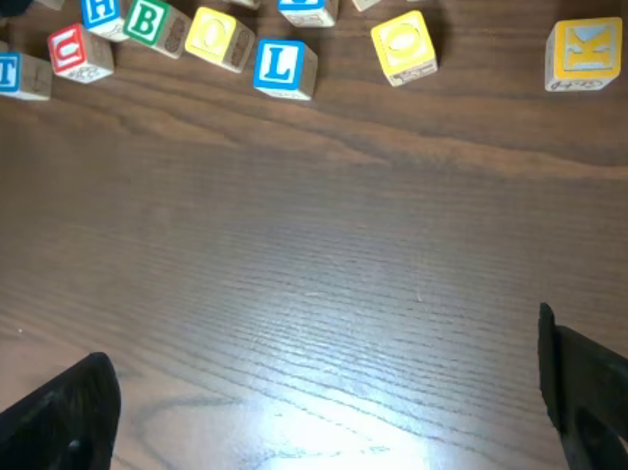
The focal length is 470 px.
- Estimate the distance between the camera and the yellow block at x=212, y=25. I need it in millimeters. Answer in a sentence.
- The estimated depth of the yellow block at x=212, y=25 from the camera is 298 mm.
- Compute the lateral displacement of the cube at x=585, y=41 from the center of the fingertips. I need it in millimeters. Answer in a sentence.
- The left-right offset of the cube at x=585, y=41 with respect to the end effector is 136 mm right.
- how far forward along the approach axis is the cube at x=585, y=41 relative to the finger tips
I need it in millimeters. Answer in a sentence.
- The along-axis distance from the fingertips to the cube at x=585, y=41 works out to 178 mm.
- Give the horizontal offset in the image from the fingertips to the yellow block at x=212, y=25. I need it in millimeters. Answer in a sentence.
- Taken left-right from the claw, the yellow block at x=212, y=25 is located 66 mm left.
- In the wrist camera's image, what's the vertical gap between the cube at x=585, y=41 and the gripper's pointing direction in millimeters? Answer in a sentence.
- In the end effector's frame, the cube at x=585, y=41's up/down displacement from the approach line is 49 mm up.
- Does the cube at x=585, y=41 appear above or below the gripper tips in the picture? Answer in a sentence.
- The cube at x=585, y=41 appears above the gripper tips in the picture.
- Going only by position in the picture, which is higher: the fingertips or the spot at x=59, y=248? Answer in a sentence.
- The spot at x=59, y=248 is higher in the picture.
